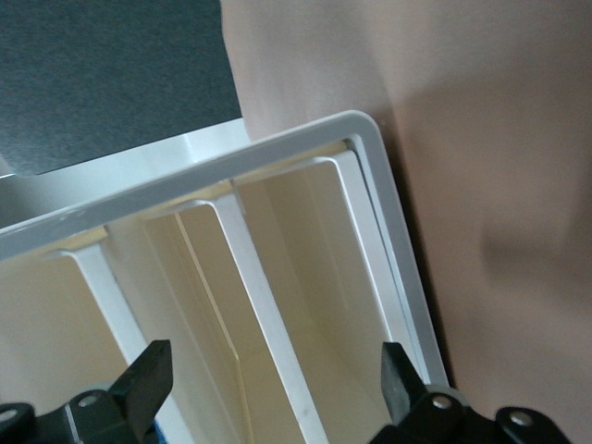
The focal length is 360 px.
viewer distance to the white drawer fronts at pixel (x=250, y=268) = 183 mm
Euclidean distance the spot at (x=24, y=392) to the white drawer fronts at pixel (x=250, y=268) = 131 mm
closer to viewer the spot at (x=24, y=392) vs the spot at (x=469, y=33) = the spot at (x=469, y=33)
